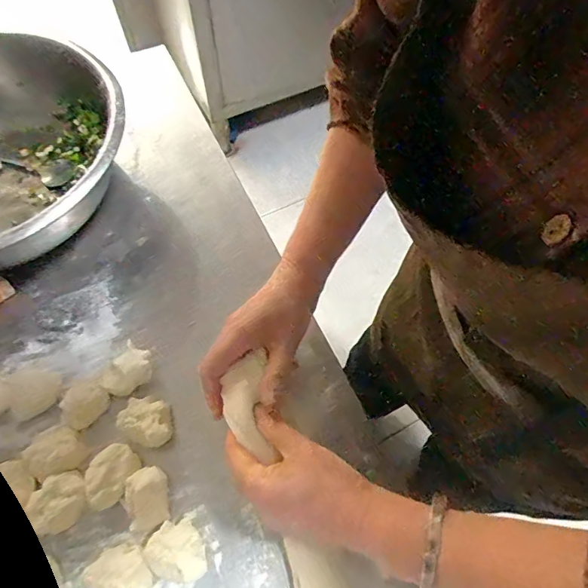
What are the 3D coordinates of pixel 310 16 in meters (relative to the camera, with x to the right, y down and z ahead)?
(0.051, -0.874, 1.430)

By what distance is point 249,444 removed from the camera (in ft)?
1.08

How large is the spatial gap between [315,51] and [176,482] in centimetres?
149.9

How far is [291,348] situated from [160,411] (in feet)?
0.50

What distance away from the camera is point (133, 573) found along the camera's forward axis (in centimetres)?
36.3

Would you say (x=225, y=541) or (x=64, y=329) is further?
(x=64, y=329)

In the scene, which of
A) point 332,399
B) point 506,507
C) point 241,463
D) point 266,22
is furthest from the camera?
point 266,22

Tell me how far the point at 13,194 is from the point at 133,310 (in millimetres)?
229

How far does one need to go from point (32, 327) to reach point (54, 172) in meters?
0.21

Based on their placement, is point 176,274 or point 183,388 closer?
point 183,388

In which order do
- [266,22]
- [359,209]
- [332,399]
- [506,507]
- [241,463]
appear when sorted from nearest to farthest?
[506,507] < [241,463] < [359,209] < [332,399] < [266,22]

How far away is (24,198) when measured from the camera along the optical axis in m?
0.55

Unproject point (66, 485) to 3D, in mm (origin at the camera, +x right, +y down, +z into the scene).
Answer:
(-195, 164, 390)

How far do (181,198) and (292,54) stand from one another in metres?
1.14

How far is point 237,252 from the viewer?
1.737 feet

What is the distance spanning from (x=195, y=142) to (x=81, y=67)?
170mm

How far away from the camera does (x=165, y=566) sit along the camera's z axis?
35.8 centimetres

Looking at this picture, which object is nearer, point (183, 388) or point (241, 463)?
point (241, 463)

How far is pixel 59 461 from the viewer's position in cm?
40.3

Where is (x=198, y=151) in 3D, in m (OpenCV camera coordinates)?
(-0.128, -0.192, 0.610)

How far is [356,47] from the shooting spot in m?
0.31

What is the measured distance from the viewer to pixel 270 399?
0.34 metres

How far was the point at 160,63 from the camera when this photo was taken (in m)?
0.73
